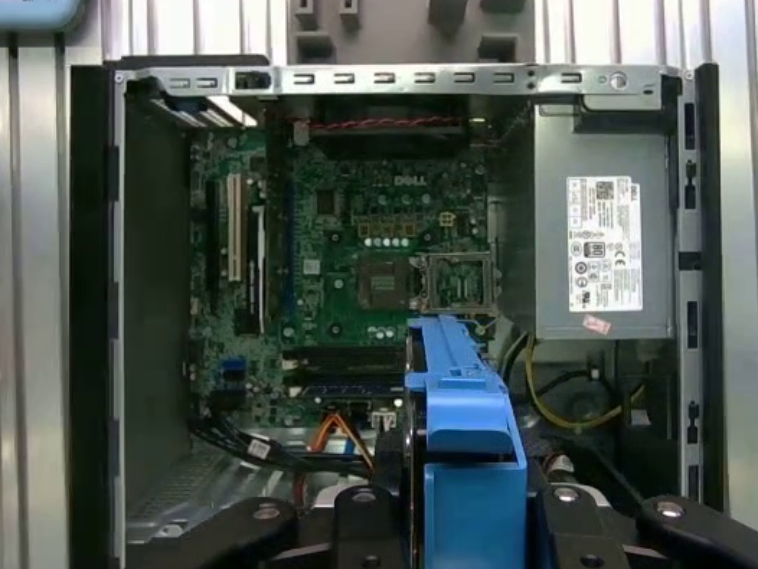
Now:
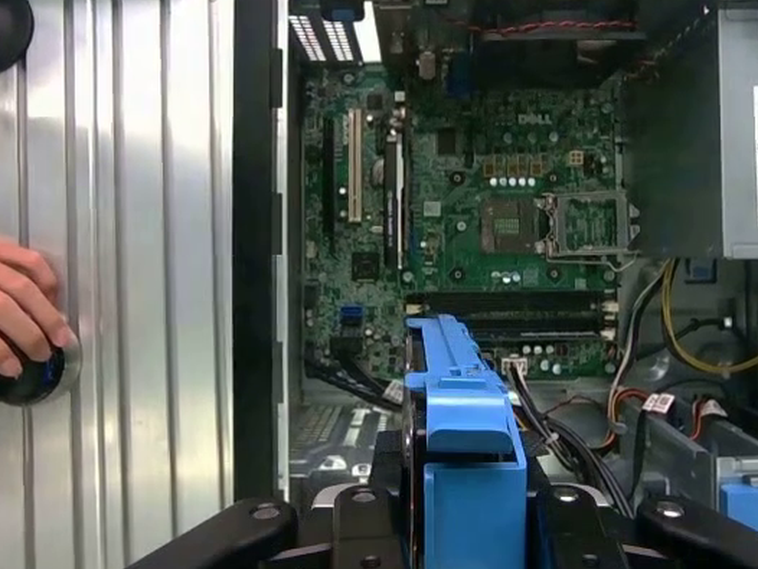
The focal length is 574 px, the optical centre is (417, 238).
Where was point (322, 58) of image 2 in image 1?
[202, 125]
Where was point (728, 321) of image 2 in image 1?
[595, 373]
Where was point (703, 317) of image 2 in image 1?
[574, 369]
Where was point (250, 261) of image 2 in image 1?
[86, 346]
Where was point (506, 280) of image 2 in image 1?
[380, 335]
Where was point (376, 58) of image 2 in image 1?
[254, 124]
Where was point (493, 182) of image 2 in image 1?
[368, 242]
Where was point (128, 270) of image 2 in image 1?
[26, 322]
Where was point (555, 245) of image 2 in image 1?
[427, 302]
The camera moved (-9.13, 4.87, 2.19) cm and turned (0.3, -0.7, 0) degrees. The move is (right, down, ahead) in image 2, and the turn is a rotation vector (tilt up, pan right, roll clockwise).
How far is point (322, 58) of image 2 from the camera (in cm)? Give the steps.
Same point in image 1: (202, 125)
Lens distortion: small
Without the rotation = (202, 125) rotated by (-0.3, 0.7, 0) degrees = (210, 129)
Parallax in x = 210 - 322 = -112 px
Pixels from centre = 210 - 417 = -207 px
Depth = (focal length · move right - pixels from centre · move ahead) / parallax = (574 · (-9.13) - (-207) · 2.19) / (-112) = (-5240.62 - (-453.33)) / (-112) = -4787.29 / (-112) = 42.7 cm
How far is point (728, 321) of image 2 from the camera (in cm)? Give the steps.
Same point in image 1: (595, 373)
Lens distortion: small
Without the rotation = (595, 373) rotated by (-0.3, 0.7, 0) degrees = (603, 377)
Parallax in x = 603 - 728 = -125 px
Pixels from centre = 603 - 417 = 186 px
Depth = (focal length · move right - pixels from centre · move ahead) / parallax = (574 · (-9.13) - 186 · 2.19) / (-125) = (-5240.62 - 407.34) / (-125) = -5647.96 / (-125) = 45.2 cm
